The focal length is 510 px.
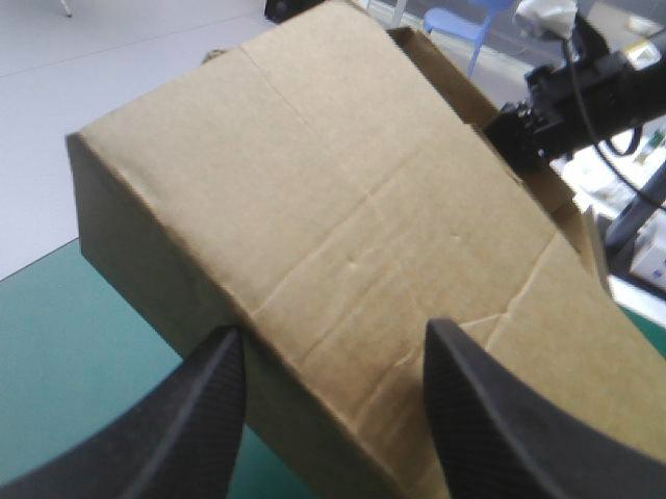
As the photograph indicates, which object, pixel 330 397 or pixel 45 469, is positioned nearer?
pixel 45 469

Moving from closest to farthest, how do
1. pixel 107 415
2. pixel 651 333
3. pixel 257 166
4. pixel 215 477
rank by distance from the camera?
1. pixel 215 477
2. pixel 257 166
3. pixel 107 415
4. pixel 651 333

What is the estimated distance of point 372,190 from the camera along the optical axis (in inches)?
5.86

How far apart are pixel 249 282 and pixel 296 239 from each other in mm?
17

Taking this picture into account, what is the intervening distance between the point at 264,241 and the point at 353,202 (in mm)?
31

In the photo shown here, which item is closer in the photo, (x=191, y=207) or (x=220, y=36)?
(x=191, y=207)

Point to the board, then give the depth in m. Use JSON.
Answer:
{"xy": [344, 239], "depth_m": 0.136}

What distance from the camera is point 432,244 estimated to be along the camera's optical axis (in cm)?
15.2

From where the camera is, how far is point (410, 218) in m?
0.152

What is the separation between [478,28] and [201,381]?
3.805 metres

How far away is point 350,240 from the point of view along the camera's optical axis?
0.137 metres

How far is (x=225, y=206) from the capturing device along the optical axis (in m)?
0.123

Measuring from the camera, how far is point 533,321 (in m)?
0.162

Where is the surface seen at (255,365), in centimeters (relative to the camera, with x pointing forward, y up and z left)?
(12.7, -3.5, 1.8)

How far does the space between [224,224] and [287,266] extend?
0.018 meters

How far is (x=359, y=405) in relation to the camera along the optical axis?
0.120 m

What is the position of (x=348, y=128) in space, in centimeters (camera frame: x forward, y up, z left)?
(15.5, 2.9, -0.6)

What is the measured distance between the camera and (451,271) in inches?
5.97
